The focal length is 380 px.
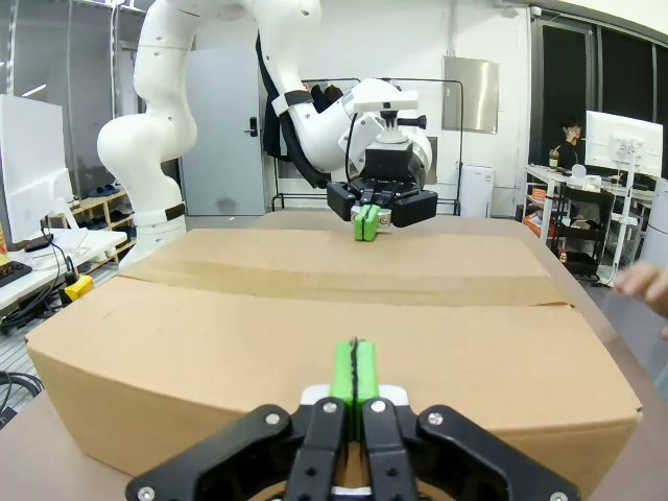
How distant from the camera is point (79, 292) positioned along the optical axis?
25.38 inches

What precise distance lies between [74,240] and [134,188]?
1.799 ft

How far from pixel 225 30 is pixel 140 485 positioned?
4553mm

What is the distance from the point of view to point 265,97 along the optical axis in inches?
140.13

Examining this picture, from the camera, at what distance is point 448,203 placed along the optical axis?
3.949 meters

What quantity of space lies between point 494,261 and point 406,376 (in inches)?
6.57

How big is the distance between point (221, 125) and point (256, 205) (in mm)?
952

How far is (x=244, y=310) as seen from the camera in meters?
0.225

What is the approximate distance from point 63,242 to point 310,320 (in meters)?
1.108

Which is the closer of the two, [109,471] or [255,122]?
[109,471]

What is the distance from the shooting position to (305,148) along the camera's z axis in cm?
55.5

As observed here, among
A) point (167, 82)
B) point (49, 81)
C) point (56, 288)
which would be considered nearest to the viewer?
point (167, 82)

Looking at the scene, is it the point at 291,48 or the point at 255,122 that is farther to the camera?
the point at 255,122

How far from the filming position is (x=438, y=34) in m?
3.305

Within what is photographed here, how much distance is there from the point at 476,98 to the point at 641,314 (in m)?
2.702

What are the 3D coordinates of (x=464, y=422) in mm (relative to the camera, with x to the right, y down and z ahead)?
(37, 46, 94)

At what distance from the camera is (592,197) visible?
84.12 inches

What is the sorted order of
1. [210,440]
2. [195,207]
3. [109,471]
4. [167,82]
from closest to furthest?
[210,440]
[109,471]
[167,82]
[195,207]

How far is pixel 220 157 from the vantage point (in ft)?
12.506

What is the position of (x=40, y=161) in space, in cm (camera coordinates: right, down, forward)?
(-93.0, -31.3, 88.5)

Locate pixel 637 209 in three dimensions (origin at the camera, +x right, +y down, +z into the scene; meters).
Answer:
(2.500, -0.422, 2.330)

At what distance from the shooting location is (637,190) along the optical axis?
222.5 centimetres

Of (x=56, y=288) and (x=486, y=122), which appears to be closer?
(x=56, y=288)
